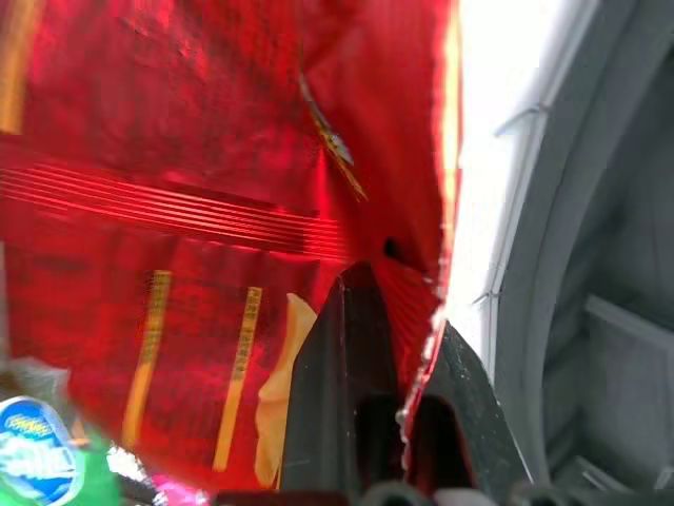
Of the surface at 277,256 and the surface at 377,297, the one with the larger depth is the surface at 277,256.
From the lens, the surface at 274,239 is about 4 inches away.
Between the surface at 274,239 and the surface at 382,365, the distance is 2 inches.
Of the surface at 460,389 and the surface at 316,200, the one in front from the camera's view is the surface at 460,389.
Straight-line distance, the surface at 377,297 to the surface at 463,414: 1 inch.
